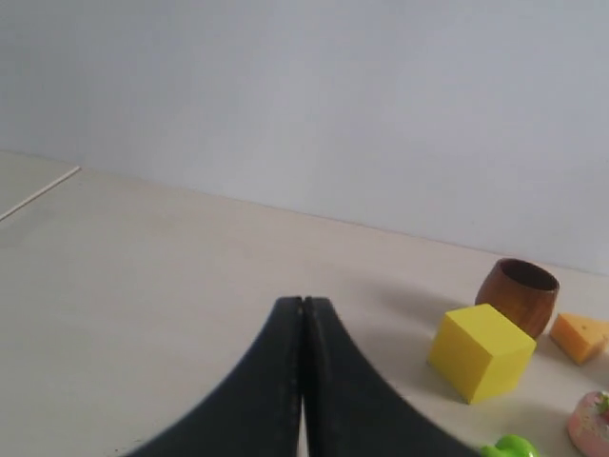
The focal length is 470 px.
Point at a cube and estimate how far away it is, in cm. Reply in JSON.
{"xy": [481, 351], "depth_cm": 40.4}
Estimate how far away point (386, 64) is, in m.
0.603
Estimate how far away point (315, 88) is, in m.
0.626
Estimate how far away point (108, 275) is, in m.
0.494
